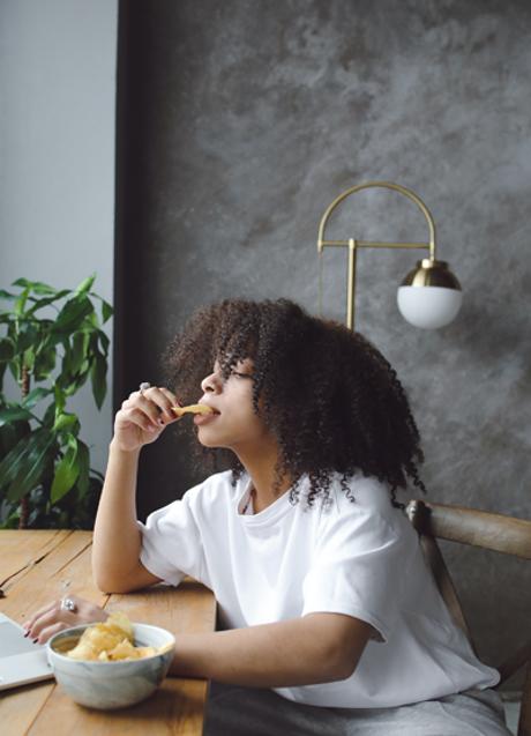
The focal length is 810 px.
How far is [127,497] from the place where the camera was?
1.39 metres

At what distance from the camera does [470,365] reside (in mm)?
2795

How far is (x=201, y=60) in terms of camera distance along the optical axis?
106 inches

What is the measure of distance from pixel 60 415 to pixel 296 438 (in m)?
1.07

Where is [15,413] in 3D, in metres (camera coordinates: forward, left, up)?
(2.13, 0.66, -0.12)

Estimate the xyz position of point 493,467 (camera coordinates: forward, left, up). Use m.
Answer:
(2.81, -0.79, -0.34)

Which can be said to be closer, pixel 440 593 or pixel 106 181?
pixel 440 593

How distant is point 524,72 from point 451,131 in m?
0.32

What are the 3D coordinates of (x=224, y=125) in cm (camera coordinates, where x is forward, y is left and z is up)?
(272, 14, 81)

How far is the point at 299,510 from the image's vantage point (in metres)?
1.26

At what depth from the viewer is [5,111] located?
2445 mm

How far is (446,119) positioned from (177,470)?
151cm

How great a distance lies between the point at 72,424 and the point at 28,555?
1.99ft

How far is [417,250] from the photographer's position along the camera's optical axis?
108 inches

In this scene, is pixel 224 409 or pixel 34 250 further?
pixel 34 250

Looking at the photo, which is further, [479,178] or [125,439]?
[479,178]

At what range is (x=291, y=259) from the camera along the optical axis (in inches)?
109

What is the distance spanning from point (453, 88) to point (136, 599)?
2137 millimetres

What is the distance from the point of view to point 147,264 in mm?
2719

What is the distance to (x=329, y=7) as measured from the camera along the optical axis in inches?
107

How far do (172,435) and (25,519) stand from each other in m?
0.65
